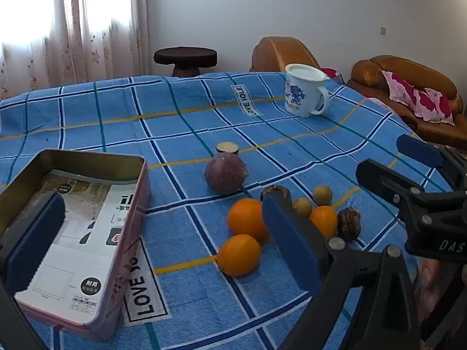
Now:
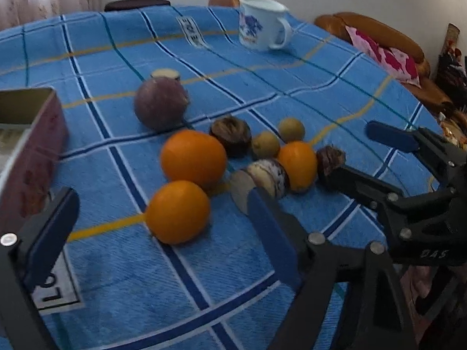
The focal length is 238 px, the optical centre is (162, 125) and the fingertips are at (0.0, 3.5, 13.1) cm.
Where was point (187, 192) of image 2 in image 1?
[247, 242]
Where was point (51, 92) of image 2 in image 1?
[143, 162]
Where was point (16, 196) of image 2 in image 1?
[126, 243]
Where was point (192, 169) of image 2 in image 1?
[249, 226]
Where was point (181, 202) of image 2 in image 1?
[242, 248]
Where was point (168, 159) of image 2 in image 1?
[232, 219]
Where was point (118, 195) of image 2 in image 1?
[195, 243]
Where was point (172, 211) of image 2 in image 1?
[236, 254]
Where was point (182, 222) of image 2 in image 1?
[242, 261]
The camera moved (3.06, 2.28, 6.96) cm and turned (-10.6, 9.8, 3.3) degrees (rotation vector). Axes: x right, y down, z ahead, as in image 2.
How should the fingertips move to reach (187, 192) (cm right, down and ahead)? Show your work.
Match in image 1: (247, 242)
Lens distortion: too large to triangulate
Estimated depth ~ 12.9 cm
Right of the camera ~ 1.4 cm
Down from the camera ~ 3.8 cm
From the fingertips = (right, down, depth) - fingertips = (1.4, 3.8, 12.9) - (0.0, 3.5, 13.1) = (1.4, 0.3, -0.2) cm
Between the fingers? yes
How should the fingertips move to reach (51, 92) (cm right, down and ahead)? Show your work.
Match in image 1: (143, 162)
Lens distortion: too large to triangulate
Estimated depth ~ 19.7 cm
Right of the camera ~ -10.0 cm
Down from the camera ~ -3.0 cm
From the fingertips = (right, down, depth) - fingertips = (-10.0, -3.0, 19.7) - (0.0, 3.5, 13.1) = (-10.0, -6.5, 6.6) cm
Between the fingers? no
